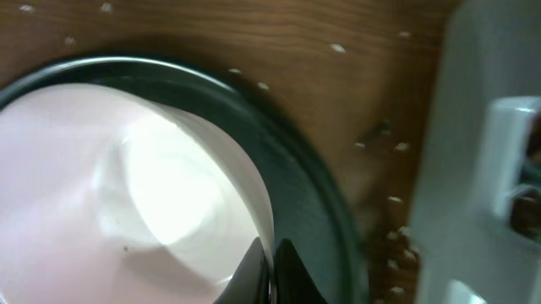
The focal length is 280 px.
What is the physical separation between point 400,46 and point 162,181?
0.585 feet

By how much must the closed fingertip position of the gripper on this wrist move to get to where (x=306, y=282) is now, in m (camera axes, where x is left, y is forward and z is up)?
(-0.009, -0.031, 0.004)

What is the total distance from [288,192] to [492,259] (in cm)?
12.2

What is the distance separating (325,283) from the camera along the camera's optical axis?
0.705ft

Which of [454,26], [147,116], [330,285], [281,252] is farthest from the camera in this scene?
[330,285]

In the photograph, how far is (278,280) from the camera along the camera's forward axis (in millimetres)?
65

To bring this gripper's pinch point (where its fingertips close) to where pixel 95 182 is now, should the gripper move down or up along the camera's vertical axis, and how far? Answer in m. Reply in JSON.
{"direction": "up", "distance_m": 0.020}

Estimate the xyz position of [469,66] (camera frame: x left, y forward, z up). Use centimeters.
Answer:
(-11.7, 15.7, 5.0)

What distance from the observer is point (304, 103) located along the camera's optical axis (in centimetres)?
20.3

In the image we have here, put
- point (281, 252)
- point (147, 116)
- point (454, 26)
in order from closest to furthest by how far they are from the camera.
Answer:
point (281, 252)
point (147, 116)
point (454, 26)

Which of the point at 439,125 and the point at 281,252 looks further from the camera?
the point at 439,125

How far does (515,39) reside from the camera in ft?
0.421

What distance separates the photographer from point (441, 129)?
0.176 meters

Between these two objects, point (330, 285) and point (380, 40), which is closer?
point (380, 40)

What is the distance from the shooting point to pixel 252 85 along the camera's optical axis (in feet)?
0.675

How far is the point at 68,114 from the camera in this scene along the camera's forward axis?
112mm

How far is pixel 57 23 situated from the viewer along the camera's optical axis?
217 mm

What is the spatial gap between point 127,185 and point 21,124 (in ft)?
0.157

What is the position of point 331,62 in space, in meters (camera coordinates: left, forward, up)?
(-0.046, 0.197, 0.065)

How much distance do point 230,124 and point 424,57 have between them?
14.6 cm

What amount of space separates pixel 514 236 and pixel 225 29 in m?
0.207

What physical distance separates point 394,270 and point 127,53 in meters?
0.265

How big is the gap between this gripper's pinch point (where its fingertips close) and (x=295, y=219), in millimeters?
119

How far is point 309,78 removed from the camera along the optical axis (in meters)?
0.201

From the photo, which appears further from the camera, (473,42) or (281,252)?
(473,42)

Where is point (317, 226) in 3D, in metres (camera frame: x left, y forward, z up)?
(-0.037, 0.209, -0.057)

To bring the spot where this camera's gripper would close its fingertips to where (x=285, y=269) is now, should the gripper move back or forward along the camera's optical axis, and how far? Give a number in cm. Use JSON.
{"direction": "back", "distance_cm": 2.5}
